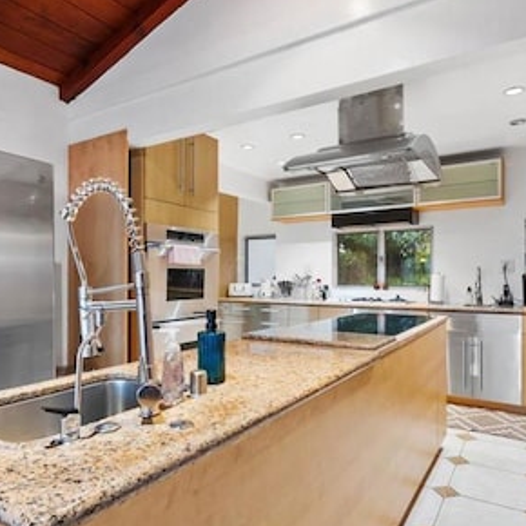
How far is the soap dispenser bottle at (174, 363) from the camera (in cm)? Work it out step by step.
Opposite edges: (173, 329), (172, 404)
Actual span: about 19.2 cm
Span in pixels = sqrt((173 - 172)^2 + (404 - 329)^2) = 75 px
Focal length: about 430 px
Distance = focal length * actual span / span in pixels = 430 * 19.2 / 75 = 110.1 cm
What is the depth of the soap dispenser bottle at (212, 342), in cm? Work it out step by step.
Opposite edges: (210, 309), (210, 384)
Actual span: about 21.9 cm
Span in pixels = 384 - 309 = 75 px
Distance = focal length * actual span / span in pixels = 430 * 21.9 / 75 = 125.6 cm
